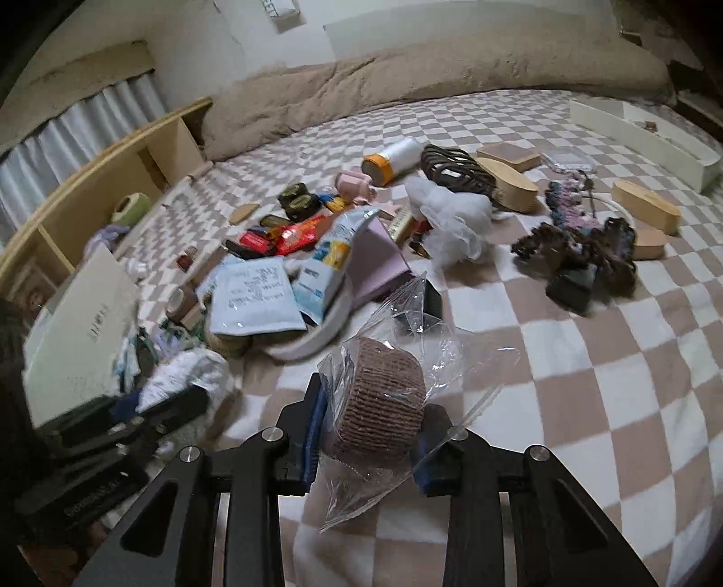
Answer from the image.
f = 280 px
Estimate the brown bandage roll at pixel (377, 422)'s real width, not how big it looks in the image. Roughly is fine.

1 inch

